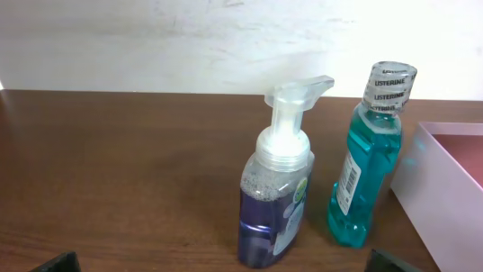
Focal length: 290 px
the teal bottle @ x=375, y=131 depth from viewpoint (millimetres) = 232
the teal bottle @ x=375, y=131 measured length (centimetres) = 17.2
